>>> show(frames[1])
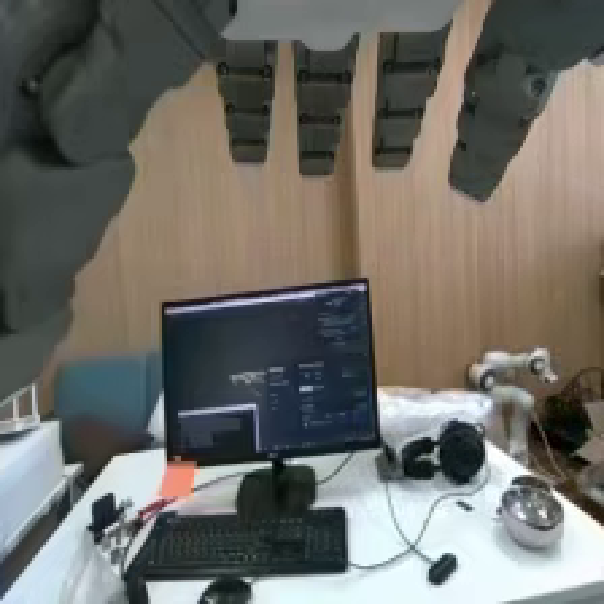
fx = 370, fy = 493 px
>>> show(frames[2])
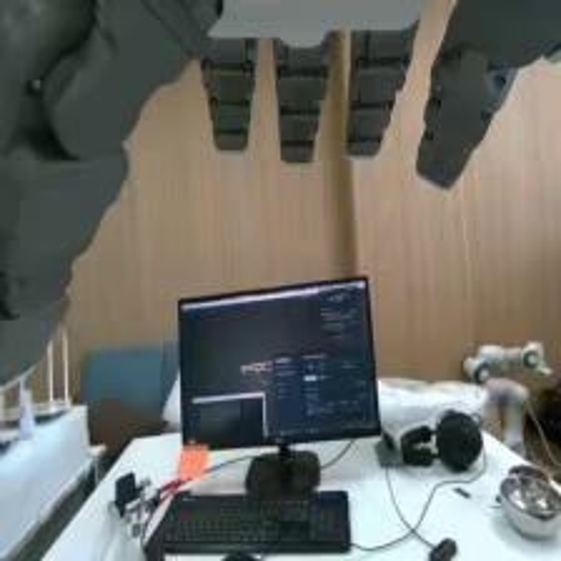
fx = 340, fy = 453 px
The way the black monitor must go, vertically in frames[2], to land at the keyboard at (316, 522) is down.
